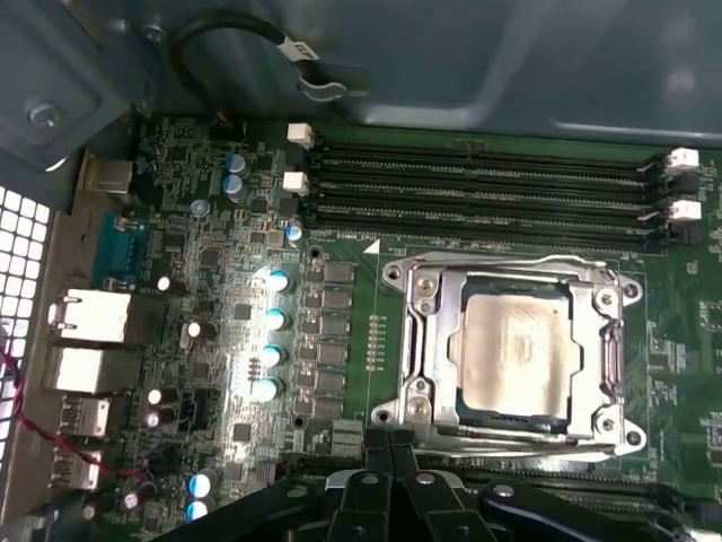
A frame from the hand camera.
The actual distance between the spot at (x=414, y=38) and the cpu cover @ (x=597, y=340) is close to 12.6 cm.
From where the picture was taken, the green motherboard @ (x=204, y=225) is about 18.5 cm away.
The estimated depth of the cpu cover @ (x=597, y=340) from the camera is 16.7 cm.
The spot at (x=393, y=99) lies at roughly 18.0 cm from the camera.
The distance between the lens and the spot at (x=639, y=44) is 13.4 cm.
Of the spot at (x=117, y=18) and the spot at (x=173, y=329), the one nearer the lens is the spot at (x=117, y=18).
